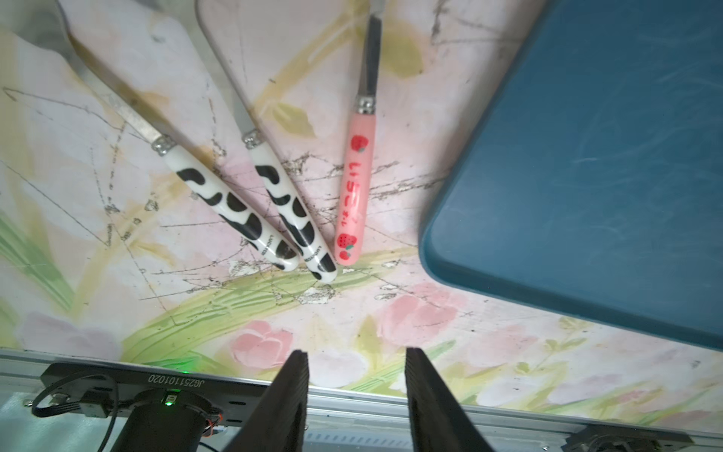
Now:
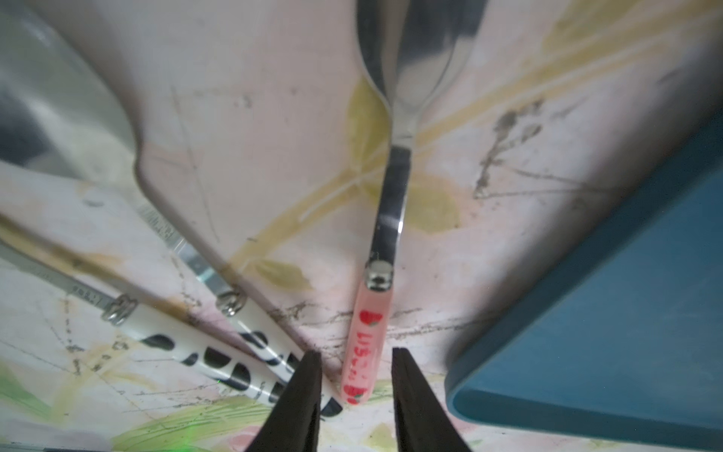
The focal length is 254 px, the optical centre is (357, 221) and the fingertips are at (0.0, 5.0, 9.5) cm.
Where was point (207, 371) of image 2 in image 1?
[227, 213]
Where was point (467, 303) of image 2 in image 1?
[433, 156]
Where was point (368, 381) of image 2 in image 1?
[358, 226]
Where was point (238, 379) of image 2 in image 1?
[250, 231]
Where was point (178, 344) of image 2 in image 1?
[208, 182]
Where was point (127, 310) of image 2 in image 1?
[169, 145]
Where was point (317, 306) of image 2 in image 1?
[318, 157]
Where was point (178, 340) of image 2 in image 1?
[207, 179]
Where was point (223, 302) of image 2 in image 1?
[246, 136]
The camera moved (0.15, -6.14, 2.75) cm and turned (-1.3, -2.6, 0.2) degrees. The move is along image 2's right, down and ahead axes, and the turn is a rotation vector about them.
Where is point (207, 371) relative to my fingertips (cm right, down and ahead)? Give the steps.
Same point in image 1: (227, 213)
Lens distortion: small
Corrected for the turn = (227, 213) rotated by (1.3, 2.6, -0.2) degrees = (241, 208)
Shift in y = 208 − 371 = -163 px
Pixels from centre = 208 − 221 = -13 px
Depth = (focal length × move down − pixels from centre × move ahead) ÷ shift = (254 × (-6.14) − (-13) × 2.75) ÷ (-163) = (-1559.56 − (-35.75)) ÷ (-163) = -1523.81 ÷ (-163) = 9.3 cm
Right of the camera ≈ -5.5 cm
Down from the camera ≈ 5.2 cm
From the fingertips = (right, down, depth) − fingertips = (-5.5, 5.2, 9.3) − (0.0, 5.0, 9.5) = (-5.5, 0.2, -0.2) cm
If I closed now, would that point be between the fingertips? no
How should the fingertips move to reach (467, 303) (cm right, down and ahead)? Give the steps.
Same point in image 1: (433, 156)
Lens distortion: small
Corrected for the turn = (433, 156) rotated by (1.3, 2.6, -0.2) degrees = (446, 149)
Shift in y = 149 − 303 = -154 px
Pixels from centre = 149 − 221 = -72 px
Depth = (focal length × move down − pixels from centre × move ahead) ÷ shift = (254 × (-6.14) − (-72) × 2.75) ÷ (-154) = (-1559.56 − (-198)) ÷ (-154) = -1361.56 ÷ (-154) = 8.8 cm
Right of the camera ≈ 3.8 cm
Down from the camera ≈ 2.7 cm
From the fingertips = (right, down, depth) − fingertips = (3.8, 2.7, 8.8) − (0.0, 5.0, 9.5) = (3.8, -2.3, -0.7) cm
If I closed now, would that point be between the fingertips? no
